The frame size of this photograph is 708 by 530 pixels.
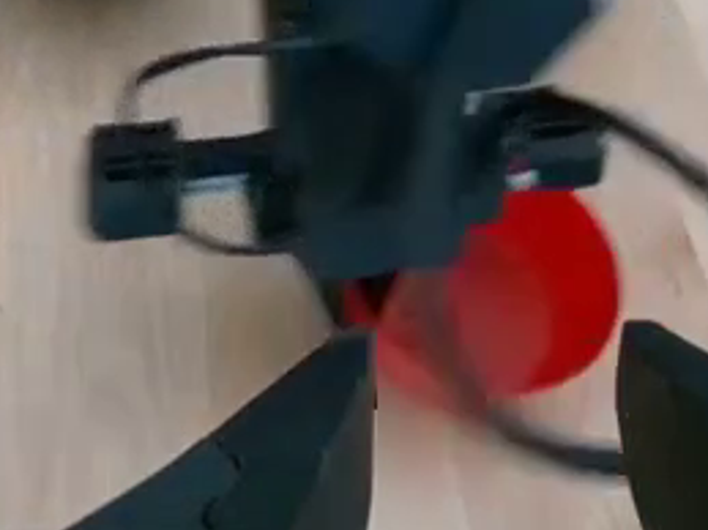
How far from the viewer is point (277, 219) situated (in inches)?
11.79

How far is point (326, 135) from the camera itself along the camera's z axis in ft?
0.820

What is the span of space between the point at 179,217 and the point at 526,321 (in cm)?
15.0

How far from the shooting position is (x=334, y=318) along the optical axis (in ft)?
1.201

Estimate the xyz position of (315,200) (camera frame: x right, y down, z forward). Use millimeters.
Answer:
(-10, -18, 249)

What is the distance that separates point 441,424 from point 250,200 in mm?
127

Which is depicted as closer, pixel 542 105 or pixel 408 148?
pixel 408 148

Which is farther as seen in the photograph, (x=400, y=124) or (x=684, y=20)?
(x=684, y=20)

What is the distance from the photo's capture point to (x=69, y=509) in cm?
32.9

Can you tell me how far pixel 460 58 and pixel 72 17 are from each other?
0.292 metres

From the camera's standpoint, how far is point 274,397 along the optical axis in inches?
3.33

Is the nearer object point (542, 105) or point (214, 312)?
point (542, 105)

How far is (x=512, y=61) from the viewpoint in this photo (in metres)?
0.208

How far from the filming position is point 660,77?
0.478m

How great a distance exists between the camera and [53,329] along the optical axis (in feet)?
1.180

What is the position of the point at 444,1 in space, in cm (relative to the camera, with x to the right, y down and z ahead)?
(2.0, -6.0, 19.5)

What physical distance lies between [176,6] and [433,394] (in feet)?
0.775

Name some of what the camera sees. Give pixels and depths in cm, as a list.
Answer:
- red bowl (515, 290): 36.7 cm
